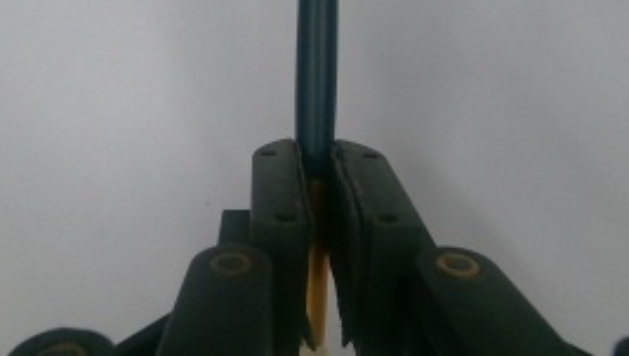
(1) Of the point at (x=550, y=27) and the point at (x=486, y=328), which is a longer way from the camera?
Solution: point at (x=550, y=27)
(2) Report the depth value at the point at (x=389, y=291). I need it in centimeters. Just the number.
Solution: 7.5
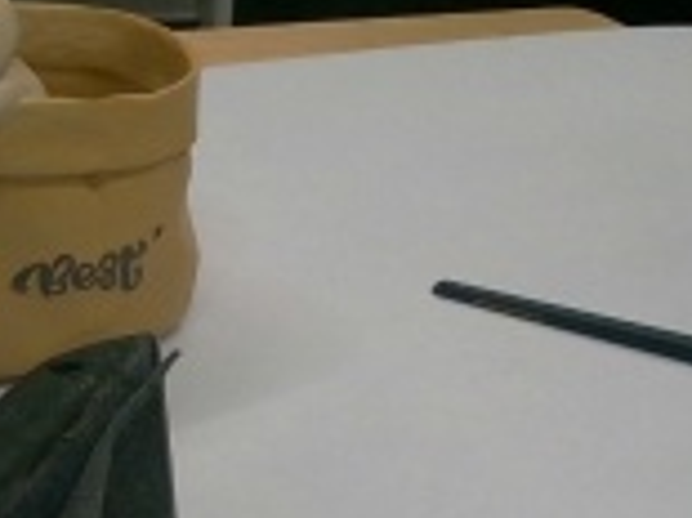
(3) Of the point at (x=310, y=189) and the point at (x=131, y=20), which is a longer way from the camera?
Solution: point at (x=310, y=189)
(4) Report the depth value at the point at (x=189, y=350). I need it in centimeters. Just the number.
Solution: 28.3
